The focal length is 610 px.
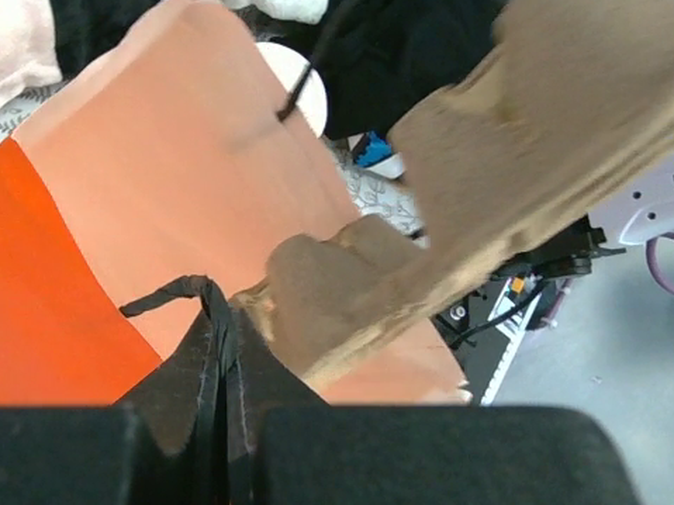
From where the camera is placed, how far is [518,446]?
0.116 ft

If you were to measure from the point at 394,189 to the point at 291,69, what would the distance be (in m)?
0.213

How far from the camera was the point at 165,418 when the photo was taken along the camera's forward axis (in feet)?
0.254

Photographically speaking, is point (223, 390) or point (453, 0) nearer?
point (223, 390)

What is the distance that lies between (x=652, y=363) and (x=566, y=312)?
0.132 m

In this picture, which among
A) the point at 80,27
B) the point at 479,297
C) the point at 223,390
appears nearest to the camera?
the point at 223,390

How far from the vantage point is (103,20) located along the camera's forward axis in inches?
16.61

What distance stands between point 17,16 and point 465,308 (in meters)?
0.471

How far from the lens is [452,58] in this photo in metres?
0.602

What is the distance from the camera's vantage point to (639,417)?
0.721 metres

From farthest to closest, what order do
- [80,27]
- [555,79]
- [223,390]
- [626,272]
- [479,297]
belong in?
[626,272] > [479,297] > [80,27] > [555,79] > [223,390]

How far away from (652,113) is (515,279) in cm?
57.6

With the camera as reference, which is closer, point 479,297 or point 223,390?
point 223,390

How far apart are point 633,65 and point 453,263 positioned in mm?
51

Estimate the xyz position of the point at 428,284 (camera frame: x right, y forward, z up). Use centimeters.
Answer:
(2.0, 14.3, -0.7)

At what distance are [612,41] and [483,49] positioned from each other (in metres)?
0.550

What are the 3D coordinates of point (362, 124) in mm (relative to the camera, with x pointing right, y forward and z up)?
(21, 564, 118)

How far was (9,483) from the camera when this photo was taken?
29mm

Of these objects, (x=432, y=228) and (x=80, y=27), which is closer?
(x=432, y=228)

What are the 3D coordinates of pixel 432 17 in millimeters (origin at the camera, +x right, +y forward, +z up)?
(89, 594, 225)

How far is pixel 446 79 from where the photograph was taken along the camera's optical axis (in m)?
0.595

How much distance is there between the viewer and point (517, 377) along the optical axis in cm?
64.8

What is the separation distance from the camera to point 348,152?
0.607m
